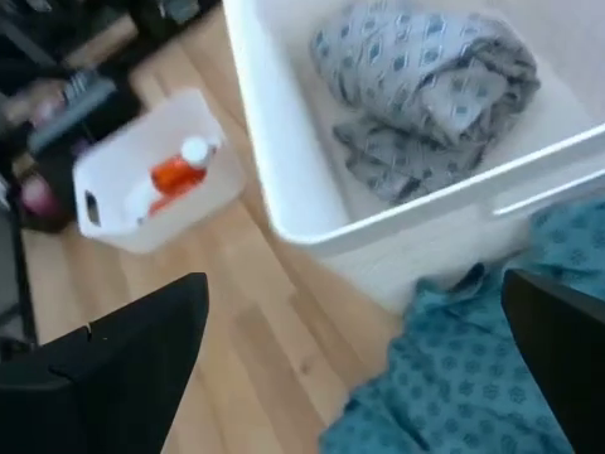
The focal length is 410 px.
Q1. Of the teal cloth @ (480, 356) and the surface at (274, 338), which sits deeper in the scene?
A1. the surface at (274, 338)

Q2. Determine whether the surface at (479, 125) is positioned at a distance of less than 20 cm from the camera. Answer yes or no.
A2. no

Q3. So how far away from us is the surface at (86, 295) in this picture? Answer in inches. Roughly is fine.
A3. 22 in

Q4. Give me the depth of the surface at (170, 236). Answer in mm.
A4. 538 mm

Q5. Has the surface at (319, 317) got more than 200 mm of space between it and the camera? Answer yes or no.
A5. yes

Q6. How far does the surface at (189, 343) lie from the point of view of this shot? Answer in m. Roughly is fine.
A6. 0.10 m

